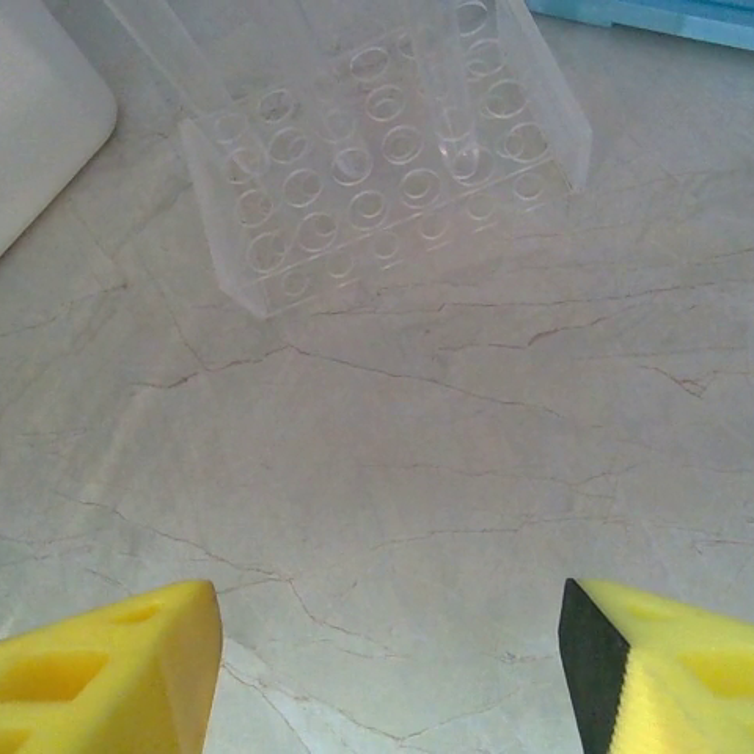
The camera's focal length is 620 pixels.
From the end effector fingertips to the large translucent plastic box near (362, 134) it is 8.3 in.
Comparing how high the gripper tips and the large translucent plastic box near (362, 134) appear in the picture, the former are lower.
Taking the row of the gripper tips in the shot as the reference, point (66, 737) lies below it.
